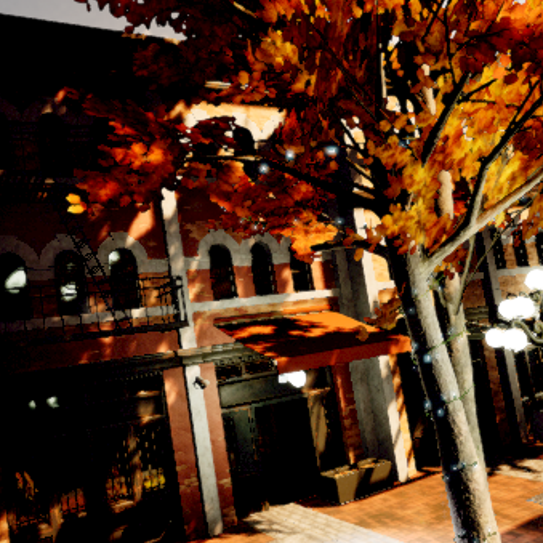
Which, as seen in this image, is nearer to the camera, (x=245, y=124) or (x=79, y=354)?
(x=79, y=354)

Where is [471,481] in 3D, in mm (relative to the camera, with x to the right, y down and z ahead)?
(2230, 2418, 6066)

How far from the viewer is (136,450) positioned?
875cm

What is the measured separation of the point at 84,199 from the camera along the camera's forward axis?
8.96m

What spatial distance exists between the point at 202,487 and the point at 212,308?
3.34 m

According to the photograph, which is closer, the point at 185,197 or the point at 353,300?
the point at 185,197

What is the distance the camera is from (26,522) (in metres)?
7.60

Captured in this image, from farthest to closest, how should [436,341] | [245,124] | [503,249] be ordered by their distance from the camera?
[503,249] > [245,124] > [436,341]

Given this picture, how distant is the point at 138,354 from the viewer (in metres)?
8.95

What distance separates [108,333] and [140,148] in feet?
10.2

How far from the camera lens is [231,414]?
9.95 metres

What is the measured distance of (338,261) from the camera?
1180 cm

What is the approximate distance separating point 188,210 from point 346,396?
17.3 feet

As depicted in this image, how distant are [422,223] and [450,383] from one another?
1843 millimetres

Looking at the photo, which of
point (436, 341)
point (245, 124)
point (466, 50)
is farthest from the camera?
point (245, 124)

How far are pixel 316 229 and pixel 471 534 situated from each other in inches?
170

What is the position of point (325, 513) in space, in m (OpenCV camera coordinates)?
(0.97, 4.56, 9.53)

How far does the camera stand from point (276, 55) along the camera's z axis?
5512 mm

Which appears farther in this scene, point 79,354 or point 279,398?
point 279,398

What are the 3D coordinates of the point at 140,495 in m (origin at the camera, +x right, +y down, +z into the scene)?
(-2.35, 4.00, 8.57)

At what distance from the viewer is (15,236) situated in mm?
8127

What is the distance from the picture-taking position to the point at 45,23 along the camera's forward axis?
8795 millimetres

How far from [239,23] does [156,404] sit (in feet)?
20.8
